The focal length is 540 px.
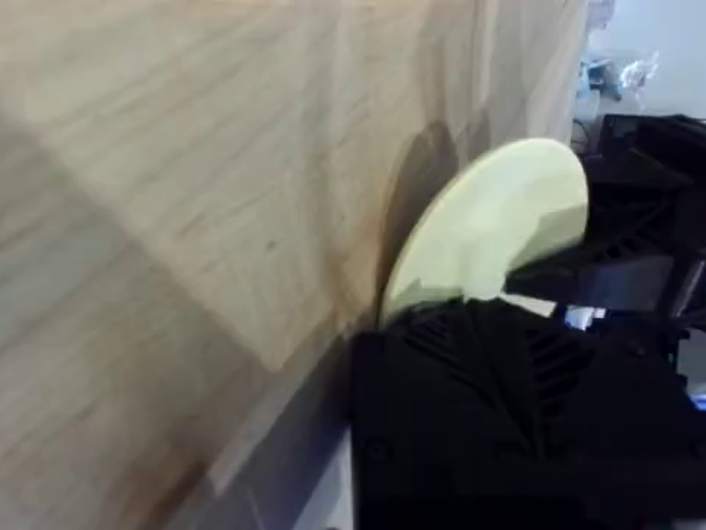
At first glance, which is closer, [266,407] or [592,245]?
[266,407]

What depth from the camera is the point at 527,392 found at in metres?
0.151

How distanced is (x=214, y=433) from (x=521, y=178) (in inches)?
5.23

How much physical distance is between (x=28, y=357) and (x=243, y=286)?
0.045 m

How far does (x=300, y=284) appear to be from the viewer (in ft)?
0.424

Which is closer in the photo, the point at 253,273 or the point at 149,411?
the point at 149,411

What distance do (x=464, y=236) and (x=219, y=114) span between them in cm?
11.2

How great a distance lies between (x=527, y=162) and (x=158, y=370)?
0.142m

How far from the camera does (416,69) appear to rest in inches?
7.03

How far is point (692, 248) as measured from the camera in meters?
0.213

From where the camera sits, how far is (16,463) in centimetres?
6.7

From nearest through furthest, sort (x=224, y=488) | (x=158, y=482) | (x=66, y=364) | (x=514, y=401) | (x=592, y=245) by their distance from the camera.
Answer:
(x=66, y=364), (x=158, y=482), (x=224, y=488), (x=514, y=401), (x=592, y=245)

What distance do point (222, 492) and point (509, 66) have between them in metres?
0.293

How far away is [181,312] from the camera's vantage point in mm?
91

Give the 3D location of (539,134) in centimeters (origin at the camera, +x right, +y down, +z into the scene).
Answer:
(17.7, -12.4, 51.8)

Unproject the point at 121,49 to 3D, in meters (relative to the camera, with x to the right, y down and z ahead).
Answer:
(-0.031, -0.029, 0.071)

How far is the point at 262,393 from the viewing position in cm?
12.2

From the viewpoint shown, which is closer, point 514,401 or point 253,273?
point 253,273

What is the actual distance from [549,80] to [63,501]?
538 mm

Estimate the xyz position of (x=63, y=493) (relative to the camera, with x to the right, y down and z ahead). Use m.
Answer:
(-0.041, 0.033, 0.075)

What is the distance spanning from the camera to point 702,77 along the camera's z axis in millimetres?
2115

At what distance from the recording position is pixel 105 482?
8.2 centimetres

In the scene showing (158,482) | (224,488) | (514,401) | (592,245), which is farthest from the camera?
(592,245)
